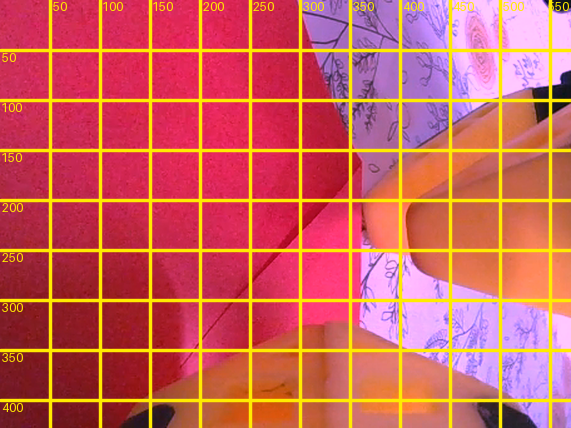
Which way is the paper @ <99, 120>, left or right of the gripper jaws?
My answer: left.
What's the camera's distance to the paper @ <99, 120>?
Roughly 2.9in from the viewpoint.
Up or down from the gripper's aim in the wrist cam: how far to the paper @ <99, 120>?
Target offset 1.8in up.
